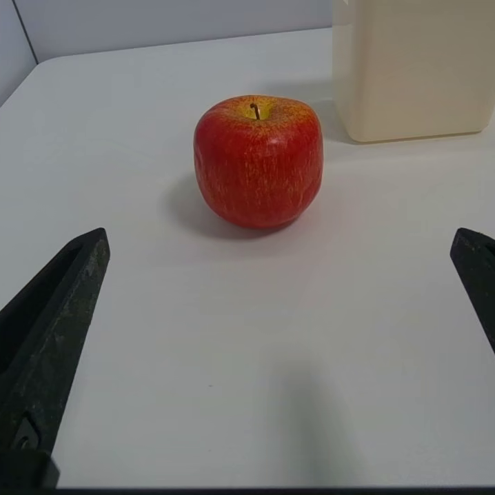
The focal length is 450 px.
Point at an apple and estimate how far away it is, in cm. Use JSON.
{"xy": [258, 129], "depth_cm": 23.0}
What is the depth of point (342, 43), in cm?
32.9
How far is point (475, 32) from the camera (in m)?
0.286
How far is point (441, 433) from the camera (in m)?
0.171
